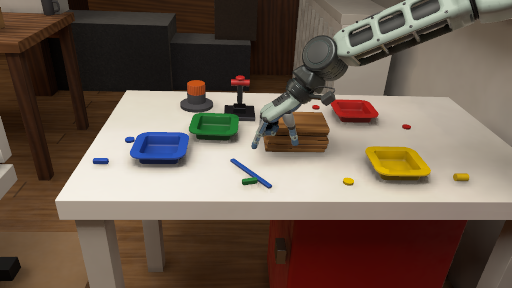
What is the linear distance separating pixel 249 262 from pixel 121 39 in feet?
7.13

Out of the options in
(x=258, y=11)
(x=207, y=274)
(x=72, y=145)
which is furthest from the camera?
(x=258, y=11)

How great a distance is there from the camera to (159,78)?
127.25 inches

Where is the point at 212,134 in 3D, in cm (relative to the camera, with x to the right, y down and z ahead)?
(-10.9, -2.4, 99.0)

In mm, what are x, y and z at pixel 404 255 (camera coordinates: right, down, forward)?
(395, 297, 1051)

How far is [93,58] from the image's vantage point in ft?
10.26

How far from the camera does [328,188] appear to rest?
2.799ft

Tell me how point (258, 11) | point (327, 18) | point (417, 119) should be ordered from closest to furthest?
point (417, 119) < point (327, 18) < point (258, 11)

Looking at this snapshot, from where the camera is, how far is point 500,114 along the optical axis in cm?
132.8

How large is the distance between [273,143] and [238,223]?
3.262 ft

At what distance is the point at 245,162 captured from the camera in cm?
93.3

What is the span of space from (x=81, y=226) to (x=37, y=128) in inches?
54.01

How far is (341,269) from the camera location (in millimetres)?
1064

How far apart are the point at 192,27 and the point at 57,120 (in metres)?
1.97

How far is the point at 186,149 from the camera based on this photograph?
915mm

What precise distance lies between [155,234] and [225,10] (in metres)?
2.23

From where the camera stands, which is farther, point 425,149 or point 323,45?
point 425,149

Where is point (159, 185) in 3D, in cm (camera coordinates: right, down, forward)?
(-20.5, 8.8, 83.7)

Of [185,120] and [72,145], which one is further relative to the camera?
[72,145]

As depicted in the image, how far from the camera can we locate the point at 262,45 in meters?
3.67

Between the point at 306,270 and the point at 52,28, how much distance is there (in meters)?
1.85

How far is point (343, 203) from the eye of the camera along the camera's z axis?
817 millimetres

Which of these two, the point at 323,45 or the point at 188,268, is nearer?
the point at 323,45
